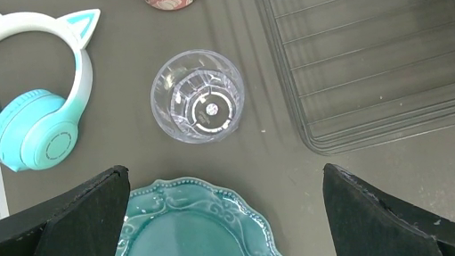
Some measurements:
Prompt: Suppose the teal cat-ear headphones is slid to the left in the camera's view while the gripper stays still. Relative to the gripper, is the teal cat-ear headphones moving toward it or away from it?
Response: Away from it.

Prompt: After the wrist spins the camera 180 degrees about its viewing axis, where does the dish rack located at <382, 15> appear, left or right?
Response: Left.

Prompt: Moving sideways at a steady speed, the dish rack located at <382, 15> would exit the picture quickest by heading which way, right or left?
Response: Right.

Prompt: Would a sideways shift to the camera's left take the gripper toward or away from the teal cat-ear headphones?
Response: Toward.

